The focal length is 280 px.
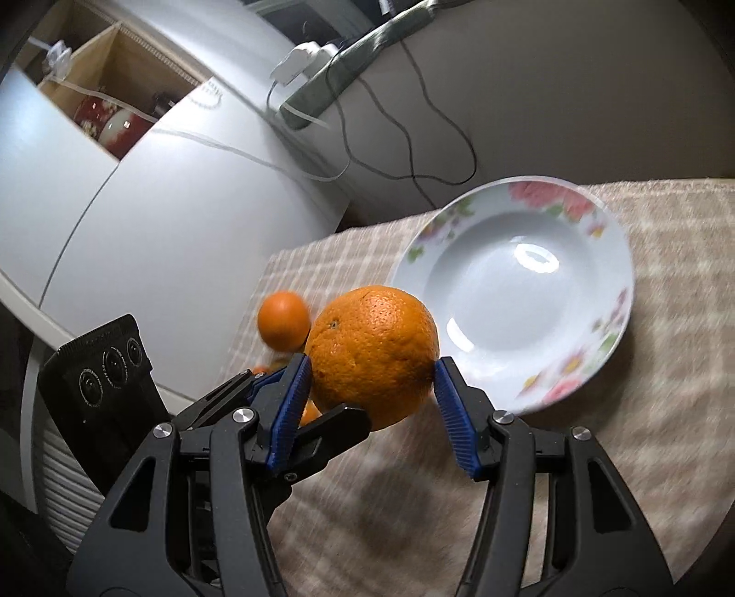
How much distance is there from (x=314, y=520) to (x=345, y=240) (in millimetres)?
338

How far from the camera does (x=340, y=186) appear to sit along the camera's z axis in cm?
72.6

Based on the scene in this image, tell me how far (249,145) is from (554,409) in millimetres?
694

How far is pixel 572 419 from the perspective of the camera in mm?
118

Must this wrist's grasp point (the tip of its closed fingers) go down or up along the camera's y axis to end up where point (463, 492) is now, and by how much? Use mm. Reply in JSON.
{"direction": "down", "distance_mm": 89}

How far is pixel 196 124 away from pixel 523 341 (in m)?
0.676

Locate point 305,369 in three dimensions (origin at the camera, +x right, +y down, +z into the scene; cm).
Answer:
(-2.6, 3.3, 11.1)

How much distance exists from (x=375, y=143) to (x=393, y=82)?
156 mm

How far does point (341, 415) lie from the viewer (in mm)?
98

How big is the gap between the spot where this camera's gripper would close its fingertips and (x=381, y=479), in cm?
11.3

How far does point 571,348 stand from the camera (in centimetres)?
12.5

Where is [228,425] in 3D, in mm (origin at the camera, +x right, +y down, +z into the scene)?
(-42, 40, 69)

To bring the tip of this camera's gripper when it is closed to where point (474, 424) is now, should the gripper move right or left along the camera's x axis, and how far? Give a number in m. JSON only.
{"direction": "right", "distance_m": 0.031}

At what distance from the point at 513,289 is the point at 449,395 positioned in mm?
122

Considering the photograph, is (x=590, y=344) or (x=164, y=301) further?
(x=164, y=301)

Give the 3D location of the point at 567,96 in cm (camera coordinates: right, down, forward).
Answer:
(32.3, -31.5, 29.2)

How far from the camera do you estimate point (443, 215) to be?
23.1 cm

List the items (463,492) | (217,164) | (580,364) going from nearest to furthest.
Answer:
1. (580,364)
2. (463,492)
3. (217,164)

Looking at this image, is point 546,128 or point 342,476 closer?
point 342,476

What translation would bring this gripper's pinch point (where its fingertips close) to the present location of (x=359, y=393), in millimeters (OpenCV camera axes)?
(-5, 5, -22)

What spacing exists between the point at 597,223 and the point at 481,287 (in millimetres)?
101

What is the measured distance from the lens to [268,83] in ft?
1.821

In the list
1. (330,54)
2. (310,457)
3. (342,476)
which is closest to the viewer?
(310,457)

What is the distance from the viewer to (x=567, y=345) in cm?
13.0

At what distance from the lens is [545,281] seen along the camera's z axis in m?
0.167

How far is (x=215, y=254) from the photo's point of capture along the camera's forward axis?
1.642 ft

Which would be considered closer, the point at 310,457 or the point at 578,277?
the point at 310,457
